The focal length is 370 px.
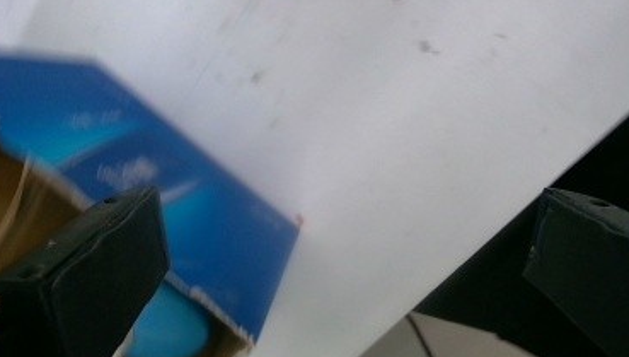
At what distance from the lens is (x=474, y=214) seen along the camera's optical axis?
0.34 meters

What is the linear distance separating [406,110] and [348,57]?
0.07 meters

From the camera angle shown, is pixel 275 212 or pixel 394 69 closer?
pixel 394 69

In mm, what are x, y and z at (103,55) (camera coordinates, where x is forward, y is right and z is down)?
(332, -191, -111)

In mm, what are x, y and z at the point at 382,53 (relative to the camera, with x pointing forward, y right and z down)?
(309, 56, -103)

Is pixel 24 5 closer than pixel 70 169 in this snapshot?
No

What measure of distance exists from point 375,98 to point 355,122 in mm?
27

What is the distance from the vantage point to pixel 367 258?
361mm

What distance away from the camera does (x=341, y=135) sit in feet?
1.09

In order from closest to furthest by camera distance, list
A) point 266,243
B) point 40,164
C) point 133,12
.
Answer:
point 40,164, point 266,243, point 133,12

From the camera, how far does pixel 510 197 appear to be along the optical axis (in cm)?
33.1

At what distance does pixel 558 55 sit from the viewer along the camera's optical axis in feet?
0.97

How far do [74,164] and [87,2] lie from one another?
0.20m

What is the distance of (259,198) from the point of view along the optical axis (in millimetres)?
350

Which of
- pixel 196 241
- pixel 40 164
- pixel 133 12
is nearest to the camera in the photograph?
pixel 40 164

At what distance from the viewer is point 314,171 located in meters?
0.34

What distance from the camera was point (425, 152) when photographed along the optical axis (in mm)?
328

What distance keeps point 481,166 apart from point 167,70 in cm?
29.1

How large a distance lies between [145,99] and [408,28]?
240mm

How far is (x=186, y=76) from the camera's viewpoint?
0.33m

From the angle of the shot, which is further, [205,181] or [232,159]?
[232,159]

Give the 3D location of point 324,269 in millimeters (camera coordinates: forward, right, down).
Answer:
(369, 10, 90)

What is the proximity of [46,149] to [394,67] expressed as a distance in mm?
253
